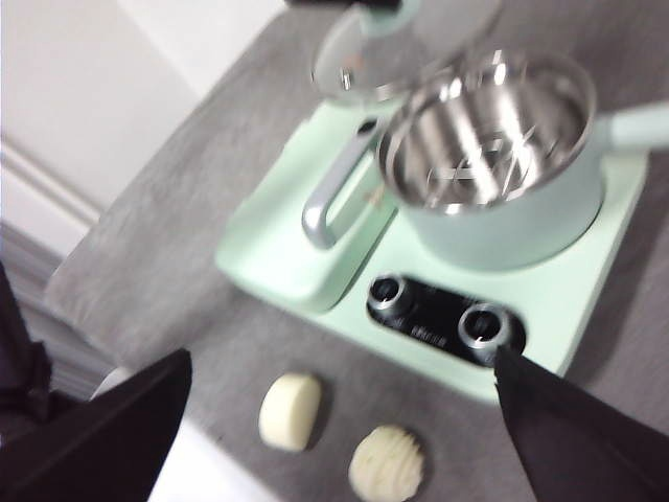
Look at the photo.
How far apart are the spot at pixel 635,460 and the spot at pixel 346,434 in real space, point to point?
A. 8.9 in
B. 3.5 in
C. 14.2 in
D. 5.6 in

C

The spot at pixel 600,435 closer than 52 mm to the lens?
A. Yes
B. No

B

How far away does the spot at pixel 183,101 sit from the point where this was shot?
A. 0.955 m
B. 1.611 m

B

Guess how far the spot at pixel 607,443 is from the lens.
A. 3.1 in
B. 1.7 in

A

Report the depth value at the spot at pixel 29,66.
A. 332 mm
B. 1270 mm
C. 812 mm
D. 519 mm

B

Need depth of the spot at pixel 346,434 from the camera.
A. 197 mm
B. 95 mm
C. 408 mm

C

